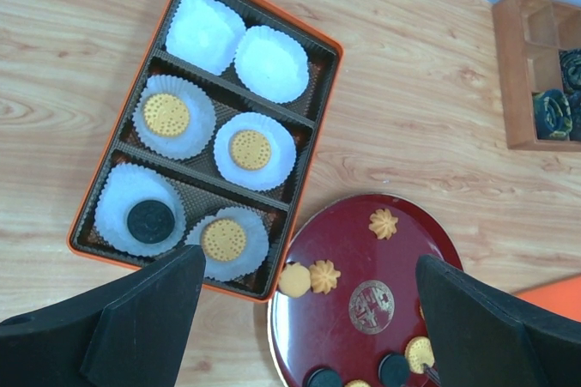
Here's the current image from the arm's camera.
Input: Which side edge of the image, left or right, would the golden cookie at pixel (419, 353) reach first if pushed sideways along the shortest route out?
Output: right
Input: Going straight to the golden cookie at pixel (419, 353) from the black cookie at pixel (150, 220), does the wrist move toward the image's right or left side?
Output: right
